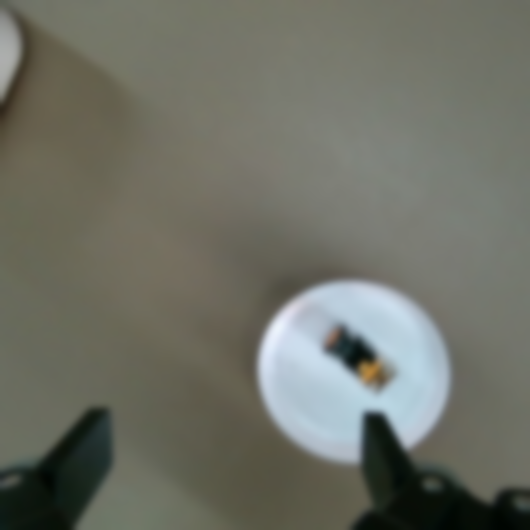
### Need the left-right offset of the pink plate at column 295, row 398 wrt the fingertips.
Right 4.1 centimeters

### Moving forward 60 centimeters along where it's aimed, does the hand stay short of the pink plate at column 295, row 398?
Nope

